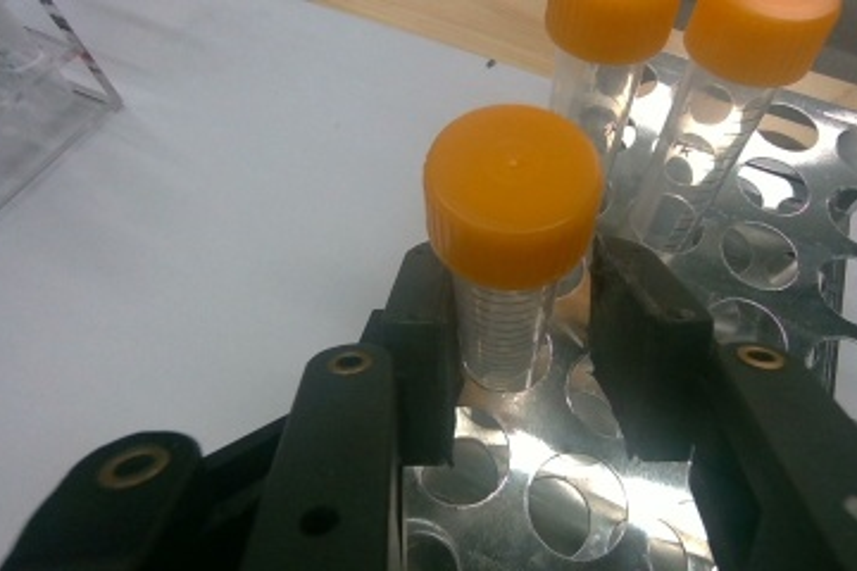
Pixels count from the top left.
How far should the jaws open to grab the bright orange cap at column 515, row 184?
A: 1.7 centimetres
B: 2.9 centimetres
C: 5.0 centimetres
A
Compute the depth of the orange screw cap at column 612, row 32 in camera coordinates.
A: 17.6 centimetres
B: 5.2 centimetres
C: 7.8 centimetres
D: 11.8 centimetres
C
